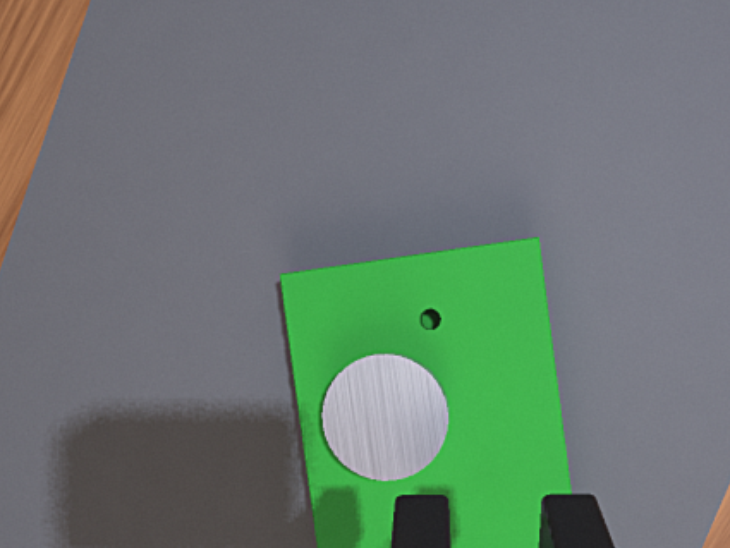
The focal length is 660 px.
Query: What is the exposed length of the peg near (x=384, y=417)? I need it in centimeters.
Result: 0.7
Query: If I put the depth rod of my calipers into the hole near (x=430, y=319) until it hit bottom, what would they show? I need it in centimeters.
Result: 0.8
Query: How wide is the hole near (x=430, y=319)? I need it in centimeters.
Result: 0.6
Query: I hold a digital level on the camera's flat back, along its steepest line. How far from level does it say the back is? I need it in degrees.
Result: 11
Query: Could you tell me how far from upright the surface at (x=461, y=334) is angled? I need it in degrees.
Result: 90
